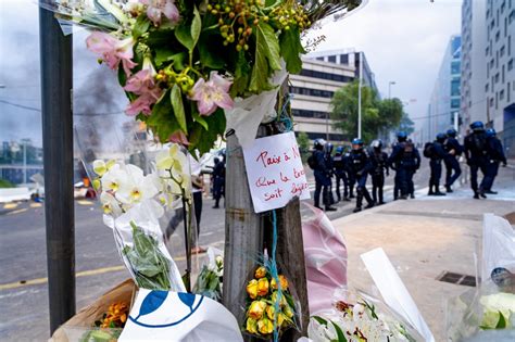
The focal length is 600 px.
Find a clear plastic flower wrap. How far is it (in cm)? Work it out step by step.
Pixel: (145, 201)
Endpoints: (110, 127), (184, 290)
Size in the image = √((184 − 110)² + (290 − 127)²) = 179 px
Physical size ≈ 38.9 cm
Depth = focal length × physical size / size in the image = 600 × 38.9 / 179 = 130.4 cm
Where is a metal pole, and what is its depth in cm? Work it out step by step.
Pixel: (59, 164)
Endpoints: (49, 11), (62, 320)
Size in the image = √((62 − 49)² + (320 − 11)²) = 309 px
Physical size ≈ 71.3 cm
Depth = focal length × physical size / size in the image = 600 × 71.3 / 309 = 138.4 cm
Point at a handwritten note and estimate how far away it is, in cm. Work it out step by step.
Pixel: (275, 172)
Endpoints: (273, 136), (276, 207)
Size in the image = √((276 − 273)² + (207 − 136)²) = 71 px
Physical size ≈ 15.2 cm
Depth = focal length × physical size / size in the image = 600 × 15.2 / 71 = 128.5 cm
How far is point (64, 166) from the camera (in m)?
1.38
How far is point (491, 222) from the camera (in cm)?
130.8
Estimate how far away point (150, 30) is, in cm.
117.0
